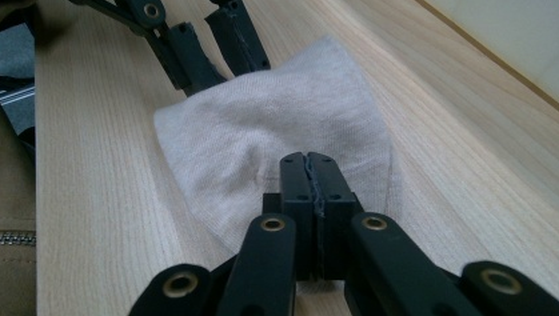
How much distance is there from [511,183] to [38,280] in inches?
7.53

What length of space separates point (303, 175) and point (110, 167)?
0.337 feet

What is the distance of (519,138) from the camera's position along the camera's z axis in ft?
0.420

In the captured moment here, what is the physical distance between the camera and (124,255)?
11.3cm

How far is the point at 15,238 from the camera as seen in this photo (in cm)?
13.2

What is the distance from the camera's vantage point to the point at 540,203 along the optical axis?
0.367 feet

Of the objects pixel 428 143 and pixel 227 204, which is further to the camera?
pixel 428 143

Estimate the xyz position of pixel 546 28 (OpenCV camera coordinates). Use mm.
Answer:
(114, -55, 123)

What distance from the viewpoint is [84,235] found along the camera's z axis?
0.391 ft

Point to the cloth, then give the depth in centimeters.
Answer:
(278,111), 9.7 centimeters

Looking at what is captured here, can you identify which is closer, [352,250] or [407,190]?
[352,250]

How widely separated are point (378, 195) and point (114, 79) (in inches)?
6.29

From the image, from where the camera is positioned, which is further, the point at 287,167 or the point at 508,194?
the point at 508,194

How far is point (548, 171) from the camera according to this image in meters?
0.119

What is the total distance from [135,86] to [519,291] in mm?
180

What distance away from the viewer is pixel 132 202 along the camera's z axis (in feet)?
0.412

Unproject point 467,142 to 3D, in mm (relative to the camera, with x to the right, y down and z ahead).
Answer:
(84, -7, 129)

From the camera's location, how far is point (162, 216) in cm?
12.1
